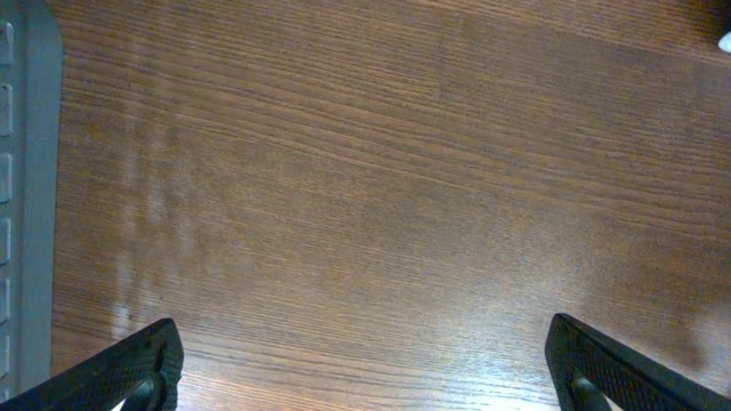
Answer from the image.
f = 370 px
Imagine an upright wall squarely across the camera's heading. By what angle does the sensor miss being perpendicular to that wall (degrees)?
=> 9
